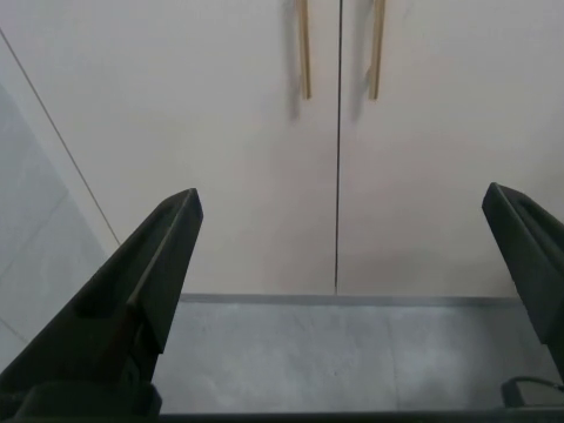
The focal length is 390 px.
- So how far is the point at (212, 273) from the point at (432, 52) (mm)?
- 519 mm
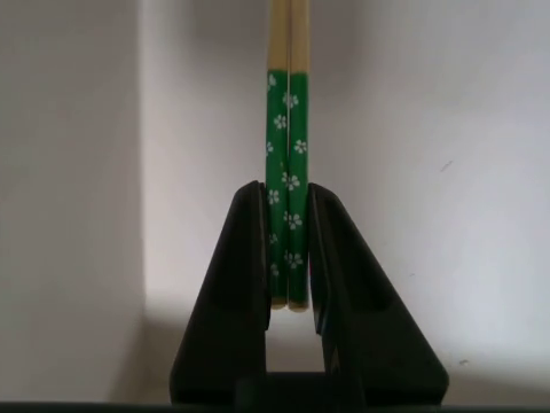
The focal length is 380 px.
- So how far is the point at (151, 197) from the point at (131, 272) (mm)?
- 53 mm
